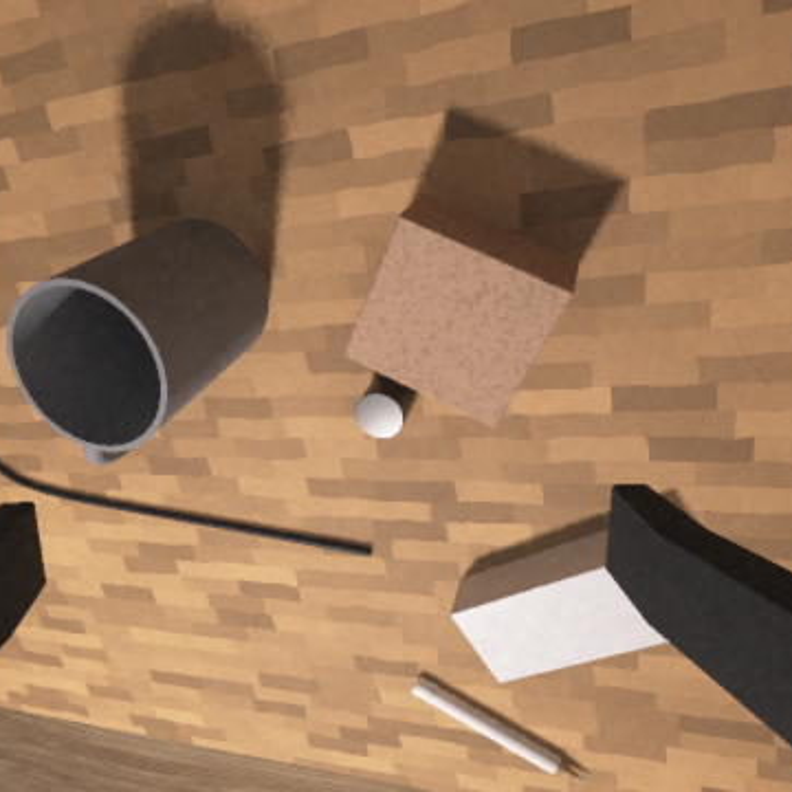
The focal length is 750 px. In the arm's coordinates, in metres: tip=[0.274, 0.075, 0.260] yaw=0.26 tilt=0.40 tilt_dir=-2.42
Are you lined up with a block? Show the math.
Block: pixel (548, 612)
Where the gripper would land: (482, 256)
Offset right in the image ≈ 0.043 m
Offset up in the image ≈ -0.183 m
Image right, in the arm's axes = (cos(yaw), sin(yaw)) = (cos(0.26), sin(0.26)) = (0.966, 0.257)
Image up, in the arm's axes = (-sin(yaw), cos(yaw)) = (-0.257, 0.966)
Move = offset right × image right + offset up × image up = 0.043 × (0.966, 0.257) + (-0.183) × (-0.257, 0.966) = (0.089, -0.166) m
Target = tip + move = (0.274, 0.075) + (0.089, -0.166) = (0.363, -0.091) m
Distance to move = √(0.089² + (-0.166)²) = 0.188 m
Lined up (within 0.02 m)? 0.188 ≥ 0.02, so no
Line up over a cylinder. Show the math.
Cylinder: pixel (383, 408)
Where the gripper would land: (482, 256)
Offset right in the image ≈ -0.045 m
Offset up in the image ≈ -0.084 m
Image right, in the arm's axes = (cos(yaw), sin(yaw)) = (cos(0.26), sin(0.26)) = (0.966, 0.257)
Image up, in the arm's axes = (-sin(yaw), cos(yaw)) = (-0.257, 0.966)
Move = offset right × image right + offset up × image up = -0.045 × (0.966, 0.257) + (-0.084) × (-0.257, 0.966) = (-0.022, -0.093) m
Target = tip + move = (0.274, 0.075) + (-0.022, -0.093) = (0.252, -0.018) m
Distance to move = √((-0.022)² + (-0.093)²) = 0.096 m
Lined up before moving (within 0.02 m)? 0.096 ≥ 0.02, so no
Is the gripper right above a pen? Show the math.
Pen: pixel (493, 729)
Where the gripper would land: (482, 256)
Offset right in the image ≈ 0.021 m
Offset up in the image ≈ -0.301 m
Image right, in the arm's axes = (cos(yaw), sin(yaw)) = (cos(0.26), sin(0.26)) = (0.966, 0.257)
Image up, in the arm's axes = (-sin(yaw), cos(yaw)) = (-0.257, 0.966)
Move = offset right × image right + offset up × image up = 0.021 × (0.966, 0.257) + (-0.301) × (-0.257, 0.966) = (0.098, -0.285) m
Target = tip + move = (0.274, 0.075) + (0.098, -0.285) = (0.372, -0.210) m
Distance to move = √(0.098² + (-0.285)²) = 0.301 m
Lined up (within 0.02 m)? 0.301 ≥ 0.02, so no
